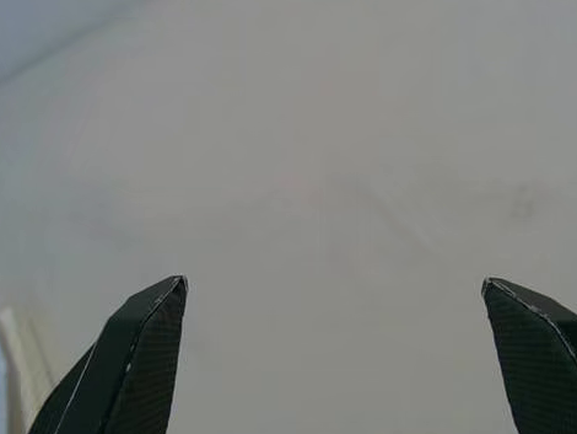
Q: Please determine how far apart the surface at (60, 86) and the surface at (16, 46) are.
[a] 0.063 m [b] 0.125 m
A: b
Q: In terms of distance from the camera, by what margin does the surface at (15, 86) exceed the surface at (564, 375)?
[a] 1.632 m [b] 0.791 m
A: b
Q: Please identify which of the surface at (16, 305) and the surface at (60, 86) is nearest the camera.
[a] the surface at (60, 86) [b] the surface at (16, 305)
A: b
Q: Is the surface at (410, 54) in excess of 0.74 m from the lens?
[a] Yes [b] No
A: b
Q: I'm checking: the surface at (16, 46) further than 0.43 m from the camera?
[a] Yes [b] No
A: a
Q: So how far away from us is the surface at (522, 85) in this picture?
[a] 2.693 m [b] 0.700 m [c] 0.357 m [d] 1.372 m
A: c
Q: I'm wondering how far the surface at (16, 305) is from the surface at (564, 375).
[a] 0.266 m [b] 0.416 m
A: b
